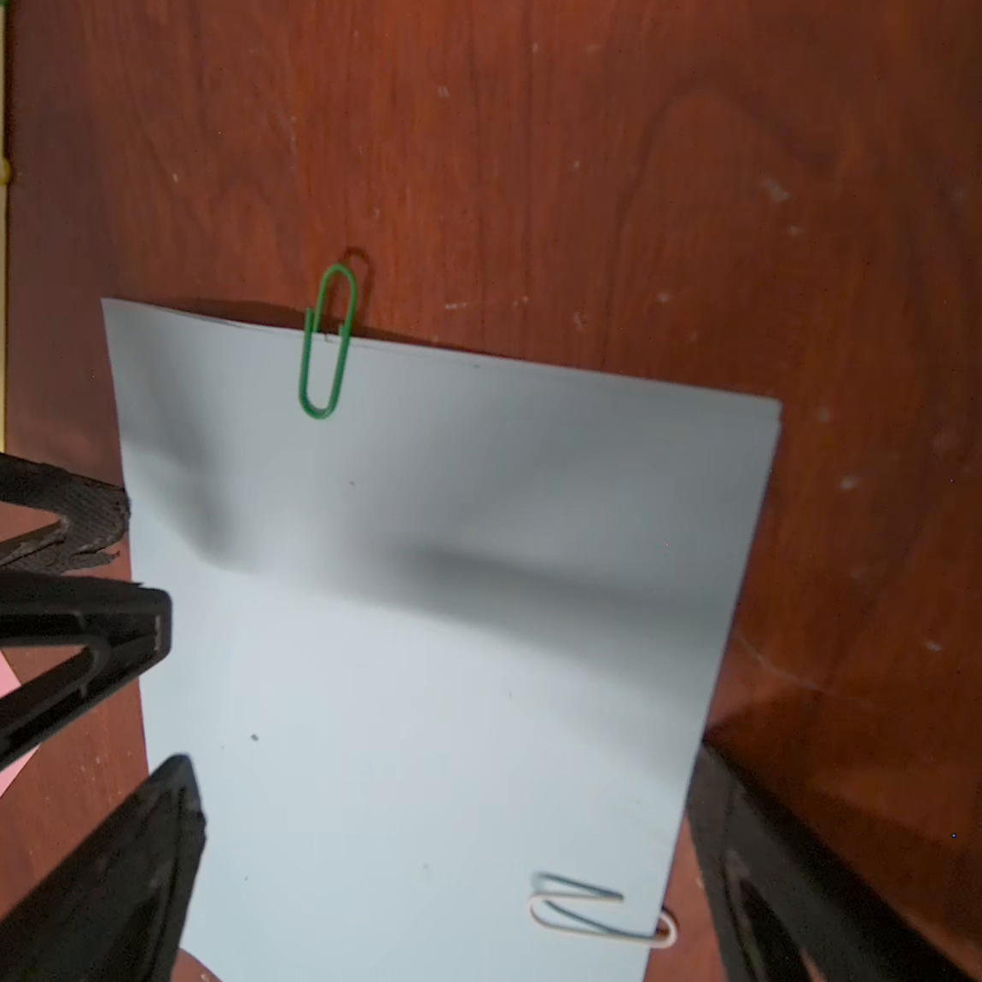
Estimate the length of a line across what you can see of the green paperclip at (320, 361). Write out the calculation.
Real size ≈ 2.8 cm
Opposite edges: (310, 416), (339, 264)
Size in the image = √((339 − 310)² + (416 − 264)²) = 155 px
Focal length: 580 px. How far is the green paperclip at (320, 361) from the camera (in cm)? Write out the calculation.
Depth = focal length × real size ÷ size in the image = 580 × 2.8 ÷ 155 = 10.5 cm
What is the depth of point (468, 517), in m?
0.104
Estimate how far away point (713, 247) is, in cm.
7.6
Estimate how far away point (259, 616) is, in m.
0.139
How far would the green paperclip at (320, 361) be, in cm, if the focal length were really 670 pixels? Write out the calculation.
Depth = focal length × real size ÷ size in the image = 670 × 2.8 ÷ 155 = 12.1 cm
